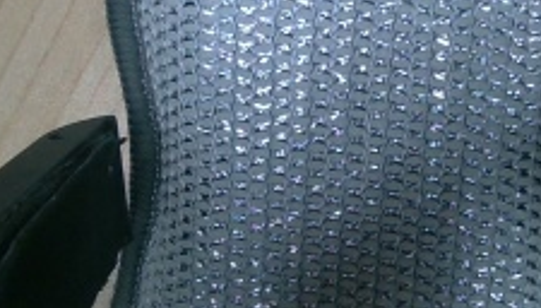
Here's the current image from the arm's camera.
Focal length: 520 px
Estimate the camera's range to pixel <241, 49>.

around 7.3 centimetres

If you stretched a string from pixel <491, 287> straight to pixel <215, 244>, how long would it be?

around 4.2 centimetres

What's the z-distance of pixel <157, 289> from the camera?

around 8.5 centimetres

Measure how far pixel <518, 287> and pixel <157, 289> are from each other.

around 5.5 centimetres

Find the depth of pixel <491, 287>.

around 7.9 centimetres

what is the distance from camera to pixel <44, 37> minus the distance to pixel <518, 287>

around 3.7 centimetres

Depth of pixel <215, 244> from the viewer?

around 8.1 centimetres

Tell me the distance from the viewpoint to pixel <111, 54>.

around 11.5 centimetres

